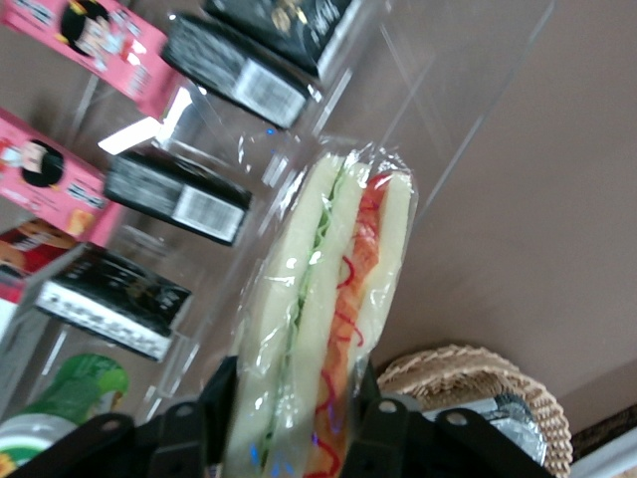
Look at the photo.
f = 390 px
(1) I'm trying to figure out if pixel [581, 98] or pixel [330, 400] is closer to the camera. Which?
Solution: pixel [330, 400]
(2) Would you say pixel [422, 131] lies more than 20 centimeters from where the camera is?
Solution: yes
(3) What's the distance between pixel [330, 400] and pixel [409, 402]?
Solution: 2.6 centimeters
